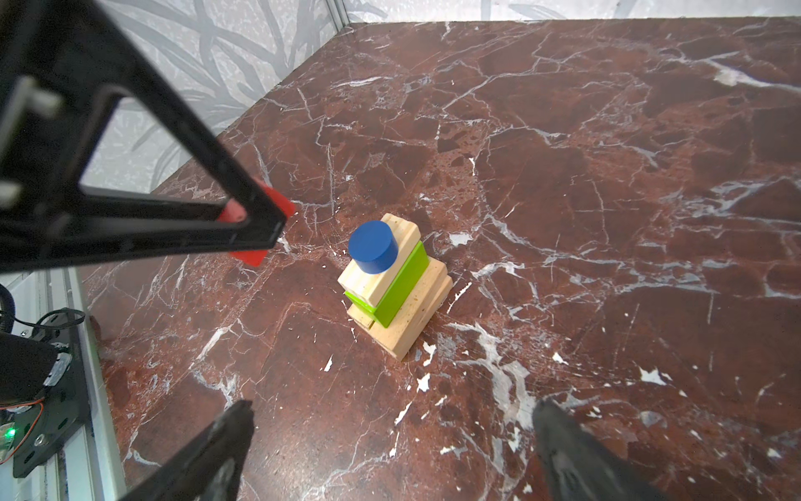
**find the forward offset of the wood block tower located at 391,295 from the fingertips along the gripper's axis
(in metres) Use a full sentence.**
In the pointing direction, the distance still to close between the jaws and the wood block tower located at 391,295 is 0.103m.

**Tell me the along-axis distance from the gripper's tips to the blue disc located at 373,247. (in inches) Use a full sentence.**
Along where the gripper points, the separation between its tips and the blue disc located at 373,247 is 3.9in.

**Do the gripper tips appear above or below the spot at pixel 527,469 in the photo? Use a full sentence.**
The gripper tips appear above the spot at pixel 527,469 in the photo.

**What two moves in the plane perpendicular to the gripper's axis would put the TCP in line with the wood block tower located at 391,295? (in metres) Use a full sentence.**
The in-plane displacement from the gripper axis to the wood block tower located at 391,295 amounts to 0.003m to the right and 0.027m down.

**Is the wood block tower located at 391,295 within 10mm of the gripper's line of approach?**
no

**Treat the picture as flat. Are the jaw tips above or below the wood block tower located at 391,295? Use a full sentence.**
In the picture, the jaw tips are below the wood block tower located at 391,295.

